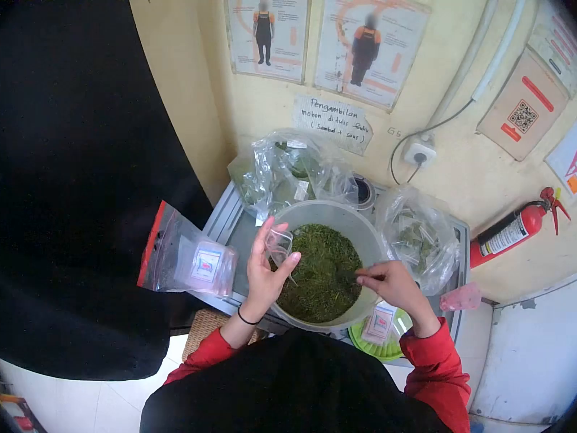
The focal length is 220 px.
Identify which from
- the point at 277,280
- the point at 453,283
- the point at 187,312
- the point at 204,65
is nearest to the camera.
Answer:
the point at 277,280

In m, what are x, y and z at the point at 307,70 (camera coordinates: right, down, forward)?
(0.051, -0.370, 0.476)

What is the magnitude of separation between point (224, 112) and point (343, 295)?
0.70 meters

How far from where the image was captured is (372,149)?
2.038 ft

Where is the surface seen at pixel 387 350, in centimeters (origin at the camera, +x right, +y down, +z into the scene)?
(26.9, 36.3, 48.0)

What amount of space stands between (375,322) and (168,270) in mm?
522

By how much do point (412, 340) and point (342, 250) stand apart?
26.2 centimetres

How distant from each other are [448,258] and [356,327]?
0.953 feet

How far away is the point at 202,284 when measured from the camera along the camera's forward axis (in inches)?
19.29

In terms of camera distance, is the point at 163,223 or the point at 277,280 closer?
the point at 277,280

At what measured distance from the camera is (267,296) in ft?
0.99

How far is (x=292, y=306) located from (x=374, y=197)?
35.0 cm

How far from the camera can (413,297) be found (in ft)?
0.92

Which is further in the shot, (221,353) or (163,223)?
(163,223)

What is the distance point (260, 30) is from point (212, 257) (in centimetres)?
58.1

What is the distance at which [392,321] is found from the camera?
1.669 ft

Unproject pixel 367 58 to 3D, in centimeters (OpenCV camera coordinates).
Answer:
(18.1, -35.8, 38.9)

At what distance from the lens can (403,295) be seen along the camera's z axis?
28.3 cm

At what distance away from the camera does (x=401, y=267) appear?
1.013 feet

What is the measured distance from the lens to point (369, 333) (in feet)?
1.62

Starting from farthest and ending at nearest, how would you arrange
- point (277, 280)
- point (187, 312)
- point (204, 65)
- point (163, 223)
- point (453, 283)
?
1. point (187, 312)
2. point (453, 283)
3. point (204, 65)
4. point (163, 223)
5. point (277, 280)

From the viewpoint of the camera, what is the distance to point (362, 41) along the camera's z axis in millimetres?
354

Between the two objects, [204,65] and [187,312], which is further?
[187,312]
